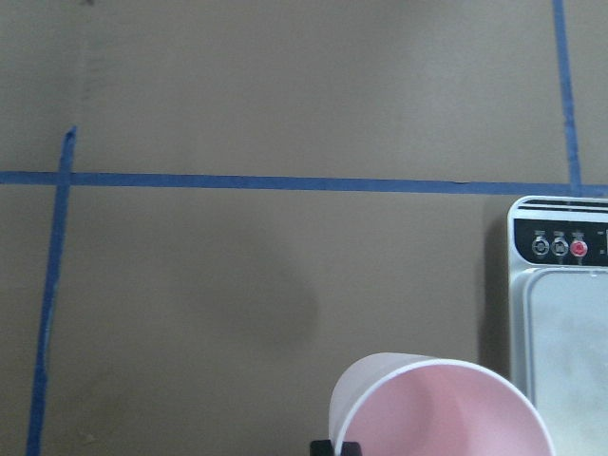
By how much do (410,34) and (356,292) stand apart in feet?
0.713

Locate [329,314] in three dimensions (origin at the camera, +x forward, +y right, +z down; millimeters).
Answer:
(328, 18, 63)

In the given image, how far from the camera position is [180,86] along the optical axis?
0.349 m

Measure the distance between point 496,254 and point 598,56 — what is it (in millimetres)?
197

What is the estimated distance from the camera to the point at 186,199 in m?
0.336

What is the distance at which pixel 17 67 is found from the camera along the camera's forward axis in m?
0.345

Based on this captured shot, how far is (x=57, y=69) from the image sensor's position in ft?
1.137

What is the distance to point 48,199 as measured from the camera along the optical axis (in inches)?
13.03

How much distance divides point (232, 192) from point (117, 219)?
0.088 meters

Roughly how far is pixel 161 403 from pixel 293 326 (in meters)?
0.107

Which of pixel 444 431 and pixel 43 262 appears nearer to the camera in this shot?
pixel 444 431

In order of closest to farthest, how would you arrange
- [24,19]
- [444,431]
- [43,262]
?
[444,431]
[43,262]
[24,19]

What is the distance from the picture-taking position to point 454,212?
345 millimetres

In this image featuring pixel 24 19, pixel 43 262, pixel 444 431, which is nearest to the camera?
pixel 444 431

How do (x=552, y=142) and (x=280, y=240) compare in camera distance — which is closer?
(x=280, y=240)

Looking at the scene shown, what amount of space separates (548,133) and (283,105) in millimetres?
217

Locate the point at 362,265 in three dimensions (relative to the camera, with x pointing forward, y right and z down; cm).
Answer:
(33.5, 4.4, 2.6)

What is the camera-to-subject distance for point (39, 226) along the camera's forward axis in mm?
328

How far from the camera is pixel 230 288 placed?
32.9 centimetres

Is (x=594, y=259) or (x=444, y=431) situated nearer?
(x=444, y=431)

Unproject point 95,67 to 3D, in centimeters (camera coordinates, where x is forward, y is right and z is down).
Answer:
(34.8, -16.5, -12.8)

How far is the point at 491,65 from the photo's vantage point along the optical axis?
0.366m

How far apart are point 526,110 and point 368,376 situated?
10.91 inches
